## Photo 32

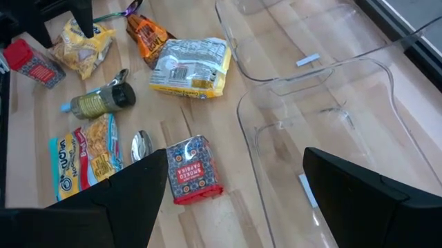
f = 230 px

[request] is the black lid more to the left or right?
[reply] left
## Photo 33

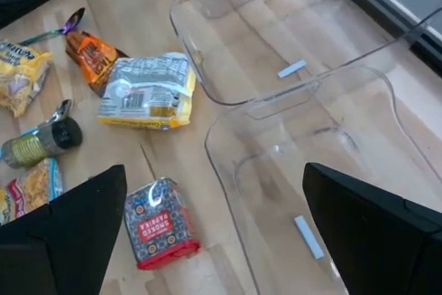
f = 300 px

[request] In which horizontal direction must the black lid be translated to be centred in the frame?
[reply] right
